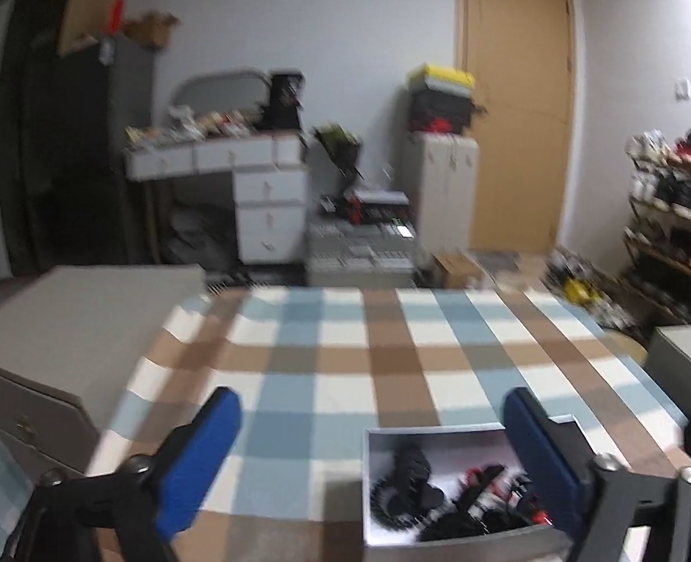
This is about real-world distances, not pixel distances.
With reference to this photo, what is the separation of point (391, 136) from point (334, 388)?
1.87 meters

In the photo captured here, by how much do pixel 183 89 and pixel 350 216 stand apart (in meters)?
1.36

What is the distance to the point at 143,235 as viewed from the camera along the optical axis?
1776 mm

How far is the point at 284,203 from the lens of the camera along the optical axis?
1.62 meters

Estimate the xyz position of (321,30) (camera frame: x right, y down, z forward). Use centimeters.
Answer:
(-17.3, -149.0, 165.7)

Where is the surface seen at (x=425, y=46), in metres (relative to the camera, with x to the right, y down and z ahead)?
(0.453, -1.438, 1.707)

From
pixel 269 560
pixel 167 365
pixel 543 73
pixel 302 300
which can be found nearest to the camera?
pixel 269 560

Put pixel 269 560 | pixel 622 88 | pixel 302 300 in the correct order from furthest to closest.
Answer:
pixel 622 88
pixel 302 300
pixel 269 560

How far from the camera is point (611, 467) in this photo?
0.05 m

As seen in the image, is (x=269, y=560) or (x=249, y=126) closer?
(x=269, y=560)

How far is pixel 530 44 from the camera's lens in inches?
65.33

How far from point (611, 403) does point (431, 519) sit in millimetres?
288

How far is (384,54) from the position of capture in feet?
5.68

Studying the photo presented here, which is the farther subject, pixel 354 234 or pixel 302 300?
pixel 354 234

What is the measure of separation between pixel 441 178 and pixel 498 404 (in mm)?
1383

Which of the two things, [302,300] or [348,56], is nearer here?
[302,300]

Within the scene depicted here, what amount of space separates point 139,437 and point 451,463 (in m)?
0.30

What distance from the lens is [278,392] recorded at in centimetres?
36.4

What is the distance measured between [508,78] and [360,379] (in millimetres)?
2247

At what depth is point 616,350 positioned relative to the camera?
42.1 centimetres

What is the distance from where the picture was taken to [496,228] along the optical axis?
2.19 meters

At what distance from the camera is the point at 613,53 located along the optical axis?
1.34 meters

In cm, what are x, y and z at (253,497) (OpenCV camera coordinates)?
(-8.0, 17.6, 23.7)
